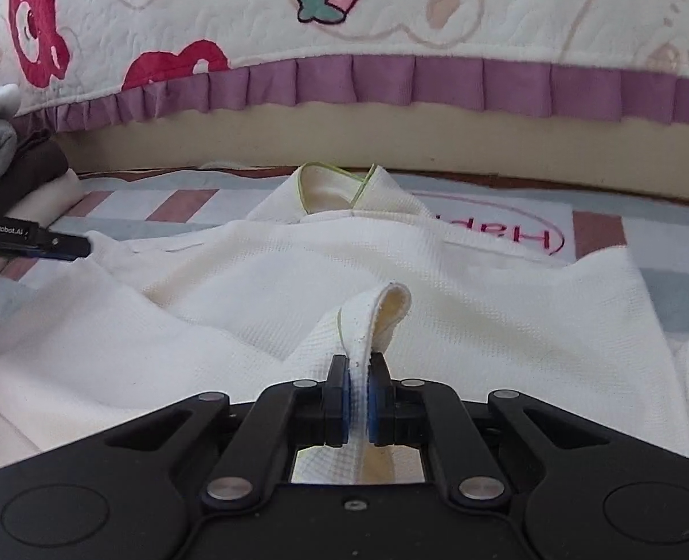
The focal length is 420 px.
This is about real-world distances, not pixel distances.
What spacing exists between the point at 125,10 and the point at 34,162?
0.24m

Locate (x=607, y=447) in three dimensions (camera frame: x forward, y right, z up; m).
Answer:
(0.061, 0.046, -0.030)

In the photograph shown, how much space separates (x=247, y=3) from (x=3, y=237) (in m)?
0.30

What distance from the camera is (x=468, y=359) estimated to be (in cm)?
22.4

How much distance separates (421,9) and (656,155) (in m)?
0.24

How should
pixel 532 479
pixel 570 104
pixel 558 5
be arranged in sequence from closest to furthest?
pixel 532 479 < pixel 558 5 < pixel 570 104

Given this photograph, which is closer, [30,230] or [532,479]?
[532,479]

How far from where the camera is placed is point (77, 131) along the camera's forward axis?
1.846ft

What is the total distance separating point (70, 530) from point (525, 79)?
0.37 meters

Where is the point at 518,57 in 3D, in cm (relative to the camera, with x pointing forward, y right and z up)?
(28.6, 13.8, 17.6)

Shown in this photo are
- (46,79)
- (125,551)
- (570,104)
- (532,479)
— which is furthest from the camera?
(46,79)

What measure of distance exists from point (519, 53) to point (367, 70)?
0.450 ft

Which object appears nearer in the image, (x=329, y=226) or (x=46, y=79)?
(x=329, y=226)

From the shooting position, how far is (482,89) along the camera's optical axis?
318 mm

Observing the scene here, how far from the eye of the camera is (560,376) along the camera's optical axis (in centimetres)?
20.3

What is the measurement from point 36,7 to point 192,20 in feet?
1.14

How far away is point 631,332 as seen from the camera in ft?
0.68

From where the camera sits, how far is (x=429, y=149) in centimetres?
38.7

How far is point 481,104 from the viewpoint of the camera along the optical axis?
1.073 feet

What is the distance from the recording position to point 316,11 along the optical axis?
12.95 inches

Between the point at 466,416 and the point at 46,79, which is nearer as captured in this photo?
the point at 466,416

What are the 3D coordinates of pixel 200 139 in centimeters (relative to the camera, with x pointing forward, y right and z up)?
(49.2, -18.0, 17.4)

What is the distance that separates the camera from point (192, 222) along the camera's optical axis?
0.42 metres
